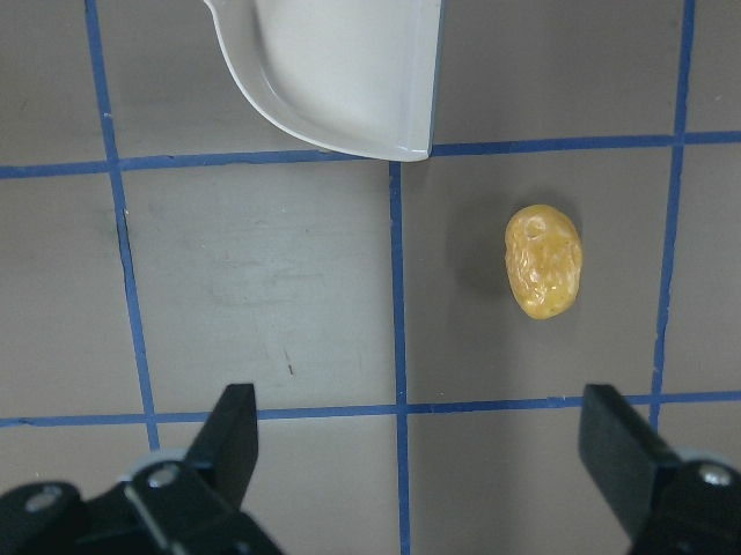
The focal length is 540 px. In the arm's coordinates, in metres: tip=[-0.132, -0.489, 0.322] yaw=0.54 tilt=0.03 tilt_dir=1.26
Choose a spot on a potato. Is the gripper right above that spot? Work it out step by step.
Potato: pixel (542, 263)
Going straight down, the gripper lands at: (394, 250)
Error right in the image ≈ 0.117 m
Error up in the image ≈ -0.006 m
Image right, in the arm's axes = (cos(yaw), sin(yaw)) = (cos(0.54), sin(0.54)) = (0.858, 0.514)
Image up, in the arm's axes = (-sin(yaw), cos(yaw)) = (-0.514, 0.858)
Move = error right · image right + error up · image up = 0.117 · (0.858, 0.514) + (-0.006) · (-0.514, 0.858) = (0.103, 0.055) m
Goal = tip + move = (-0.132, -0.489) + (0.103, 0.055) = (-0.029, -0.434) m
Length of the move = √(0.103² + 0.055²) = 0.117 m
Lined up (within 0.02 m)? 0.117 ≥ 0.02, so no
